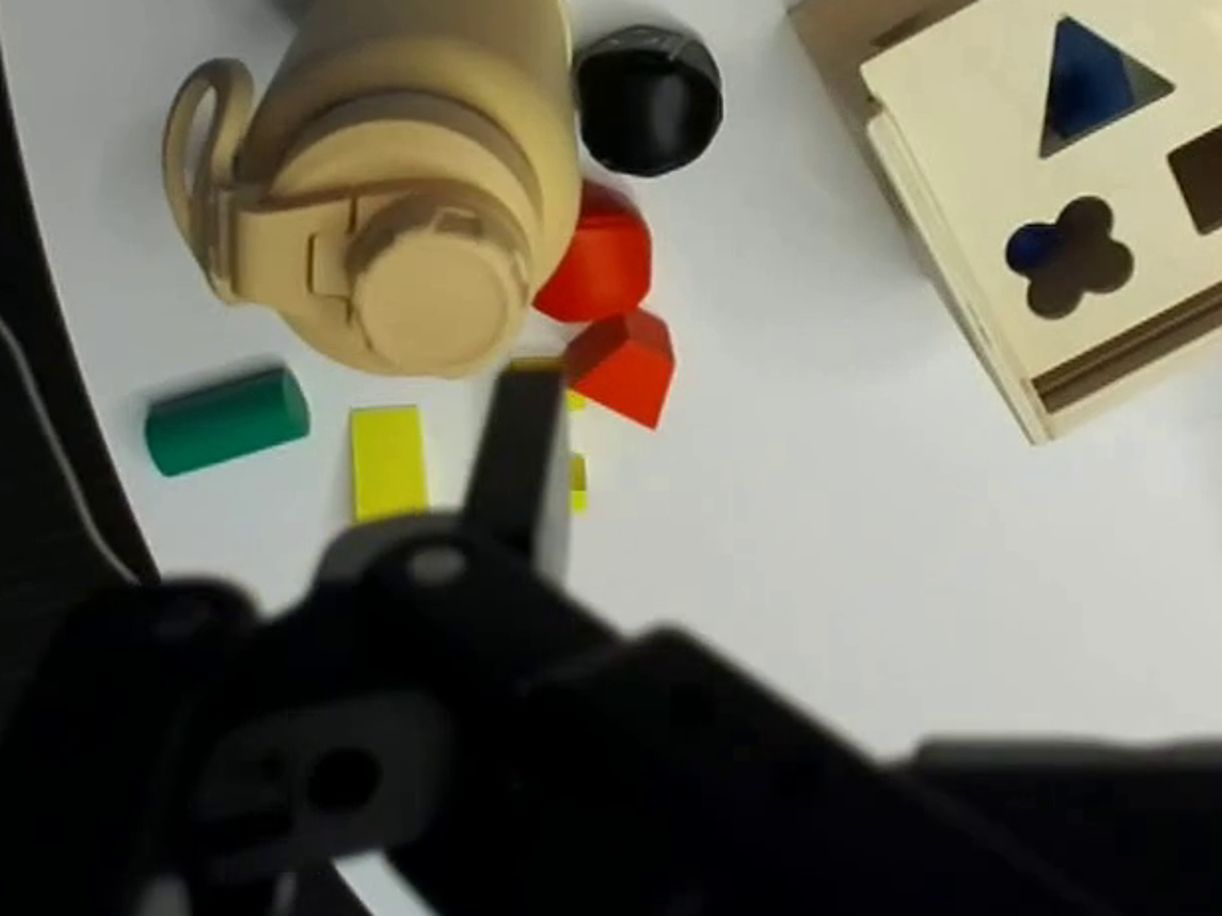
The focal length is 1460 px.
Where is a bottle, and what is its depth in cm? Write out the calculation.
Location: (461, 4)
Edge pixels: (283, 60), (575, 225)
Size in pixels = sqrt((575 - 283)**2 + (225 - 60)**2) = 335 px
Physical size ~ 8.8 cm
Distance = focal length * physical size / size in pixels = 1460 * 8.8 / 335 = 38.4 cm
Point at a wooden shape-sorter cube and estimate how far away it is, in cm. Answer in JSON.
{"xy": [1129, 152], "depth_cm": 48.7}
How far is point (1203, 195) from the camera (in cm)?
50.8
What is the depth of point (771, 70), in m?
0.593
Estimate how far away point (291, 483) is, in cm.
62.3
